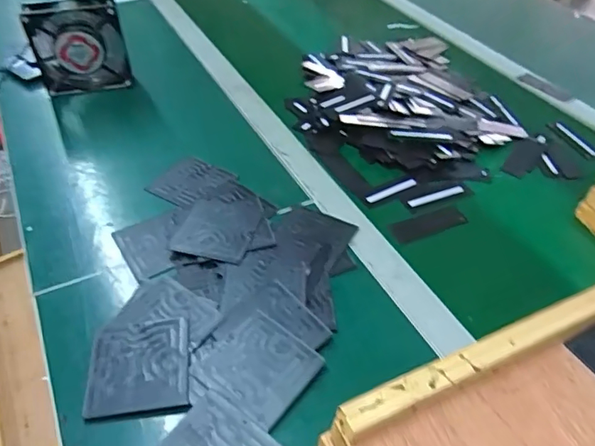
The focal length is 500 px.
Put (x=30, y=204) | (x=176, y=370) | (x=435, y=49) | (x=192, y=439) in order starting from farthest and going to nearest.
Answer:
1. (x=435, y=49)
2. (x=30, y=204)
3. (x=176, y=370)
4. (x=192, y=439)

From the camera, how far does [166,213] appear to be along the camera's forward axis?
0.557 metres

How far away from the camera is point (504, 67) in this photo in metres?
0.830

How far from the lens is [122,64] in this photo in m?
0.734

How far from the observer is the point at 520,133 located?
0.704 metres

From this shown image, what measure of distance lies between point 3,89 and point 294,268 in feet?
1.784

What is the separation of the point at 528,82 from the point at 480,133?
21.6 cm

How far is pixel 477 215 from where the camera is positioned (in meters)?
0.578

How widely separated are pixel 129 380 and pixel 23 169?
35.3 centimetres

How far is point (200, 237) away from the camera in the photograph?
51.5 cm

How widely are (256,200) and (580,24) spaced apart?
2.847ft

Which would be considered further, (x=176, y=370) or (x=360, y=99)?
(x=360, y=99)

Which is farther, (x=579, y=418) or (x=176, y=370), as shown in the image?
(x=176, y=370)

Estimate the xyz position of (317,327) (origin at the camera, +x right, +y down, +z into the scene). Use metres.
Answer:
(0.018, 0.092, 0.439)

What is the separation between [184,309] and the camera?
455mm

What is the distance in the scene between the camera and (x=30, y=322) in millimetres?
1045

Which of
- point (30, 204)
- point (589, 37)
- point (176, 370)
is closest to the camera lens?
point (176, 370)

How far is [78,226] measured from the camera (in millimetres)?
551

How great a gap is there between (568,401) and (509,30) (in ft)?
3.502

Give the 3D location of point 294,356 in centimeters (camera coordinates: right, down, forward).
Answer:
(-0.2, 11.1, 41.7)

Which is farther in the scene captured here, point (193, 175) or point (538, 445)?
point (193, 175)

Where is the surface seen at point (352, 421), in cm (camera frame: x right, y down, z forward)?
(3.5, 12.7, 32.0)

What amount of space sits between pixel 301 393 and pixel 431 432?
109 mm
